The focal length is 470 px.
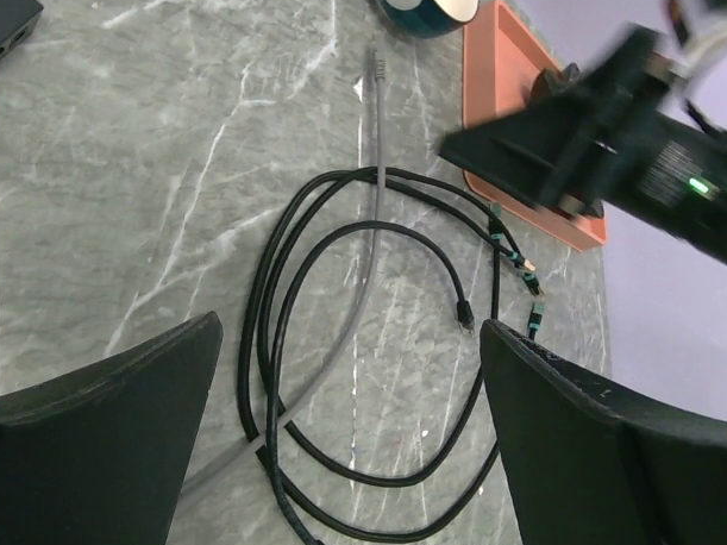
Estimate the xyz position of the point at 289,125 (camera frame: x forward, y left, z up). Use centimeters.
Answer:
(33.0, 5.2, 10.4)

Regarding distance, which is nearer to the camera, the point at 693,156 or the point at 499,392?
the point at 499,392

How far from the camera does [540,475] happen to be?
0.10 m

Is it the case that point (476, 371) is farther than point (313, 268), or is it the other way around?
point (476, 371)

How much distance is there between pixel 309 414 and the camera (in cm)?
31.3

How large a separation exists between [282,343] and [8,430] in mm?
231

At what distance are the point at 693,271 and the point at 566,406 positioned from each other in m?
0.83

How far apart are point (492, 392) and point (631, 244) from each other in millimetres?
813

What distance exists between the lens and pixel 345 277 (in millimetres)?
351

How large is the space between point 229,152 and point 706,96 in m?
0.83

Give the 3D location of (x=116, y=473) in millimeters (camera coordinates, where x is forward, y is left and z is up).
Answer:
(90, 48, -39)

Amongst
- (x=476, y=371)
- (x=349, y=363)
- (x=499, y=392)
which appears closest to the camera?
(x=499, y=392)

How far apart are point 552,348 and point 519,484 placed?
1.772ft

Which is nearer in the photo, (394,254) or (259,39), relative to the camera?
(259,39)

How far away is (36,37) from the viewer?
223 mm

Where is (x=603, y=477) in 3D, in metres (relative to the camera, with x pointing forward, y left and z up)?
(0.070, -0.036, -0.031)

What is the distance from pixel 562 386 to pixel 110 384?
8.7 cm

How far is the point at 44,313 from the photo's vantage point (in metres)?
0.21

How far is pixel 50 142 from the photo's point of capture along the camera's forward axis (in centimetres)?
22.2

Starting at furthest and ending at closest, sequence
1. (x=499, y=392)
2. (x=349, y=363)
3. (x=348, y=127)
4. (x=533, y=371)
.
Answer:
(x=348, y=127)
(x=349, y=363)
(x=499, y=392)
(x=533, y=371)

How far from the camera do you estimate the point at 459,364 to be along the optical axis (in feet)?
1.46

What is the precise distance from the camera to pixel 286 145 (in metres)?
0.33

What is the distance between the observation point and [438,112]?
47.3 cm
